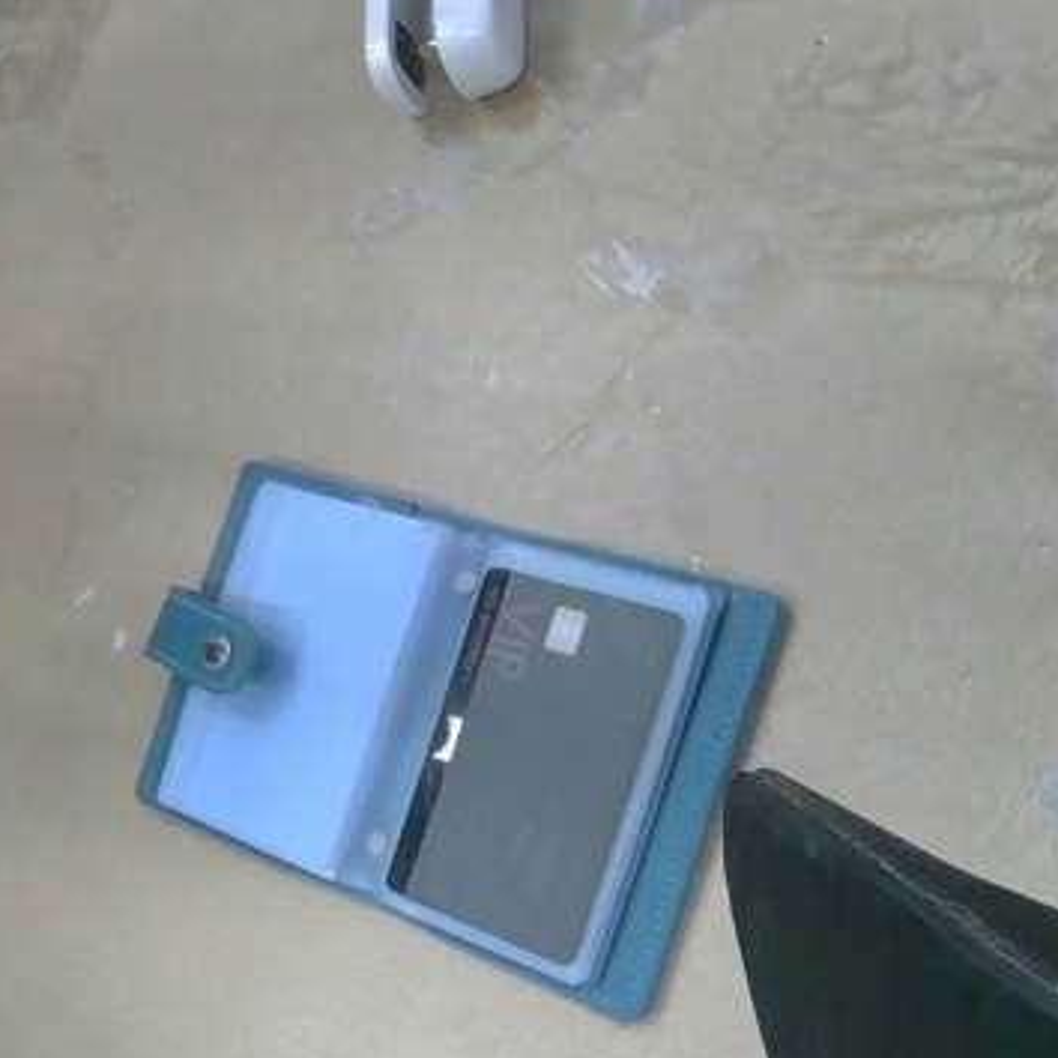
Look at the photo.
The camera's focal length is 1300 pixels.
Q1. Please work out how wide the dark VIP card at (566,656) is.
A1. 2.0 inches

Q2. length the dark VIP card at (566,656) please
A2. 3.4 inches

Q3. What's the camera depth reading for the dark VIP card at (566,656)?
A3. 12.3 inches

